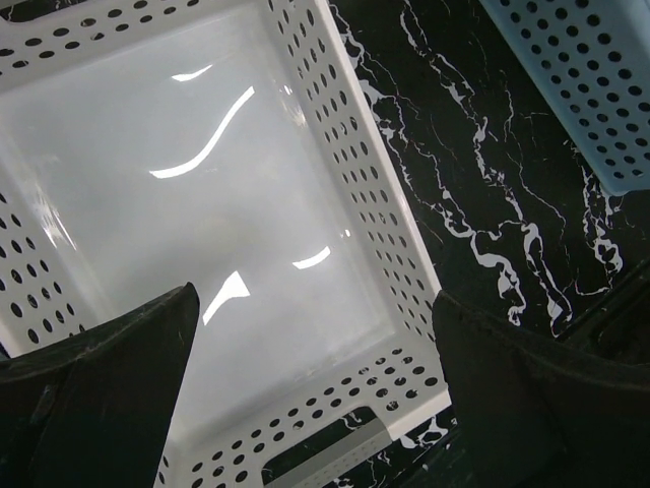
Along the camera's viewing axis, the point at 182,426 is 28 centimetres out.
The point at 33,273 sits 22 centimetres from the camera.
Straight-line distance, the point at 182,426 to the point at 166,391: 19 centimetres.
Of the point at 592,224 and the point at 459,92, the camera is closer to the point at 459,92.
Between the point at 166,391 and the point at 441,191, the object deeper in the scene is the point at 441,191.
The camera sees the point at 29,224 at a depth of 24 centimetres.
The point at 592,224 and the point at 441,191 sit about 16 centimetres from each other.
